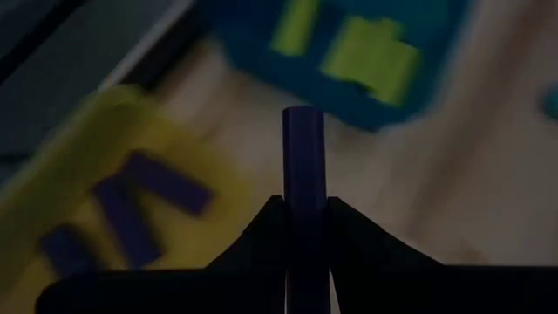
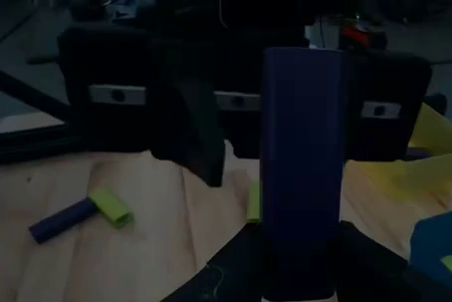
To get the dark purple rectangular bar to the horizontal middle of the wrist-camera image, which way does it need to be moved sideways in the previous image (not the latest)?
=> Right
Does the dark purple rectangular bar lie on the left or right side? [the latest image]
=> Right
